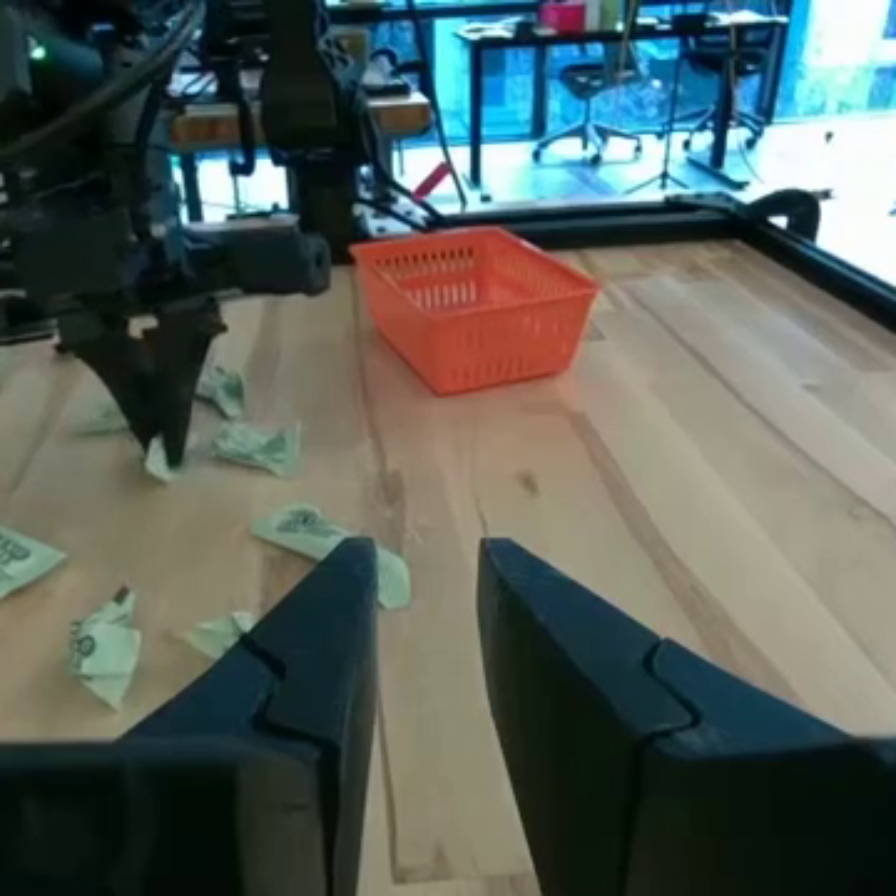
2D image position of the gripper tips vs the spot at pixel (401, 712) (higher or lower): higher
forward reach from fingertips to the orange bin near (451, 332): 34.8 cm
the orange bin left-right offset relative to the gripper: right: 3.6 cm
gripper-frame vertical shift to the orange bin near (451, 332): down: 4.4 cm
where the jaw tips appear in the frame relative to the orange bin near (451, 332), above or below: below
